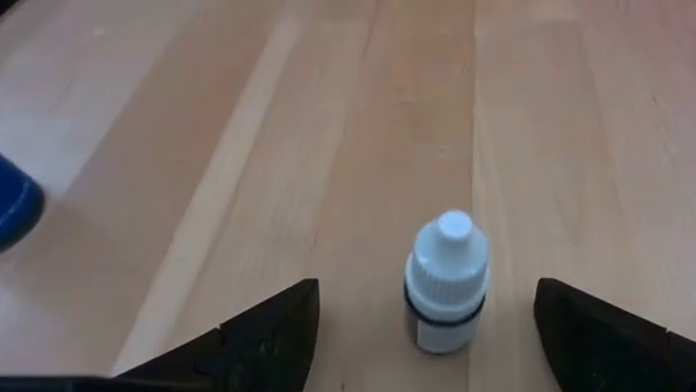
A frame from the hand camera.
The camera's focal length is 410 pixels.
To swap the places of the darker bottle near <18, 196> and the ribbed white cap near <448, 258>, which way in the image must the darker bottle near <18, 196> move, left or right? right
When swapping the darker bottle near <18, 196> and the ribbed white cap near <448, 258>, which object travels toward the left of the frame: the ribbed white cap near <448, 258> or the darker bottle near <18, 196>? the ribbed white cap
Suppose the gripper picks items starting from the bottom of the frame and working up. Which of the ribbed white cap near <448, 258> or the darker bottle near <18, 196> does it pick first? the ribbed white cap
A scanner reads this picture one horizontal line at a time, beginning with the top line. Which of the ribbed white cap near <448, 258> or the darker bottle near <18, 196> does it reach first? the darker bottle
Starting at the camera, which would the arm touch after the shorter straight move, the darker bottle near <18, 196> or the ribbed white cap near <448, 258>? the ribbed white cap
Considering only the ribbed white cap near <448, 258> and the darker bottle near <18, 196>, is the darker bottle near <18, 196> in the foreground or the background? the background
